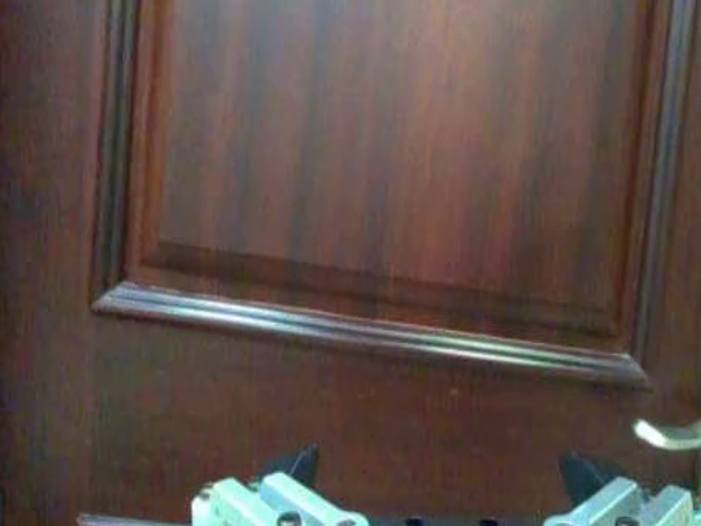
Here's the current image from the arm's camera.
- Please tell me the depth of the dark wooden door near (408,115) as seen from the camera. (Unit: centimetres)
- Around 39.5cm.
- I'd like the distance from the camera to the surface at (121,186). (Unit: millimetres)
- Around 409mm.
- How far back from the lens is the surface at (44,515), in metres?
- Around 0.414m.
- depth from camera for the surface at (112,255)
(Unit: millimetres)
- Around 410mm.
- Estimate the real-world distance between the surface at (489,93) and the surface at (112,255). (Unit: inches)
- Around 11.9in.
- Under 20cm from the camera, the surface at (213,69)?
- No.
